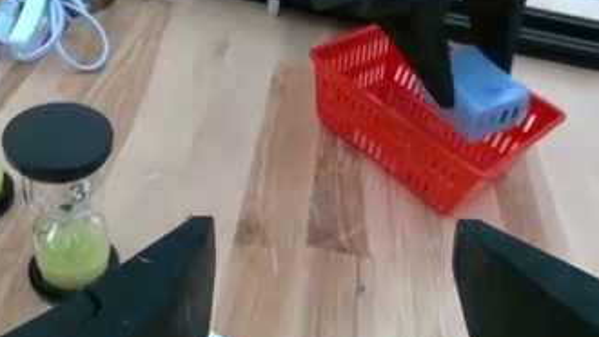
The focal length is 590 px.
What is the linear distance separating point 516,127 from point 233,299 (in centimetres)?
24.1

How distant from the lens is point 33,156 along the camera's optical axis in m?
0.241

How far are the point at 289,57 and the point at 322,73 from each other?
9.4cm

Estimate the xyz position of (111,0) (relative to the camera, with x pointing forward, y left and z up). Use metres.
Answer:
(0.524, 0.170, 0.152)

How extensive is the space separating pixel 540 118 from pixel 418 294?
0.163m

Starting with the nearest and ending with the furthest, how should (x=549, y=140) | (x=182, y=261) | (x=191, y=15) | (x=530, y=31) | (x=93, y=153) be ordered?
(x=182, y=261) < (x=93, y=153) < (x=549, y=140) < (x=191, y=15) < (x=530, y=31)

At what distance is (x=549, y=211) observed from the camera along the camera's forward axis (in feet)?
1.395

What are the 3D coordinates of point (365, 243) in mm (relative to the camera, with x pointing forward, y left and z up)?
(372, -41, -46)

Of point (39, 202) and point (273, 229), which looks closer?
point (39, 202)

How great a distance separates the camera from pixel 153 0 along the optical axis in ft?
1.766

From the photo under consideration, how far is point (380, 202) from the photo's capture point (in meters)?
0.401

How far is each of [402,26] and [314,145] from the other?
0.373 feet

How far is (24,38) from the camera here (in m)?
0.422

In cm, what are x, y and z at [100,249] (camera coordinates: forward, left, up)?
(30.3, 10.2, -4.1)

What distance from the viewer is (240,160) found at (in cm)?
40.6

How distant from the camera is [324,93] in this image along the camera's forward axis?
1.428 feet

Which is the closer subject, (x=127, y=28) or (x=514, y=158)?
(x=514, y=158)

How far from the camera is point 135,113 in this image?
0.421 m

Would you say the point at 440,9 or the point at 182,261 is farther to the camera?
the point at 440,9

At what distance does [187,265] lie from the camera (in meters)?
0.085

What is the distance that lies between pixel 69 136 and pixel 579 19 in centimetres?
56.5

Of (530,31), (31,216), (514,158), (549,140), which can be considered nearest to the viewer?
(31,216)

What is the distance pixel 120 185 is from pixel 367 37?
219 mm
